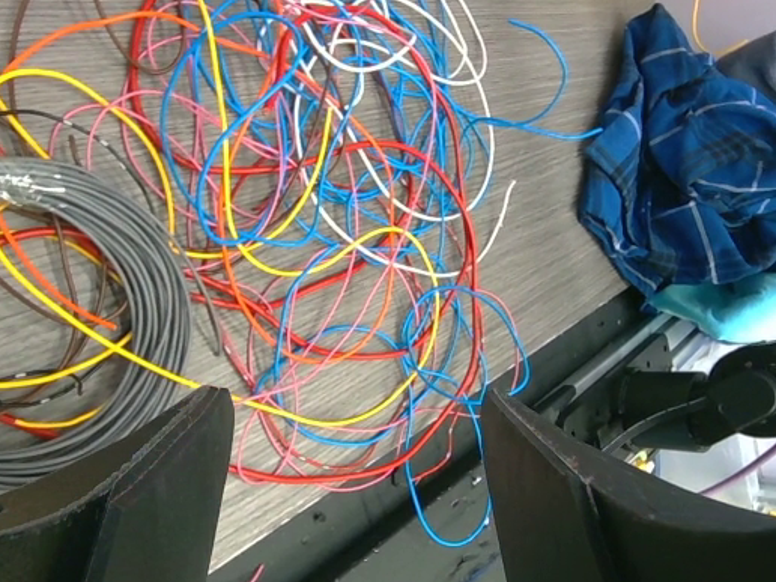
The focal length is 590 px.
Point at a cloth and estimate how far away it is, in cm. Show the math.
Position in the image: (713, 188)
Edge pixels: (630, 281), (765, 98)
Span in pixels = √((765 - 630)² + (281 - 98)²) = 227 px
Real span ≈ 19.4 cm
Depth = focal length · real span / span in pixels = 590 · 19.4 / 227 = 50.4 cm
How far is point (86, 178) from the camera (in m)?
0.204
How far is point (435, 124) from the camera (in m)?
0.338
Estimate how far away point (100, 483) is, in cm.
8.3
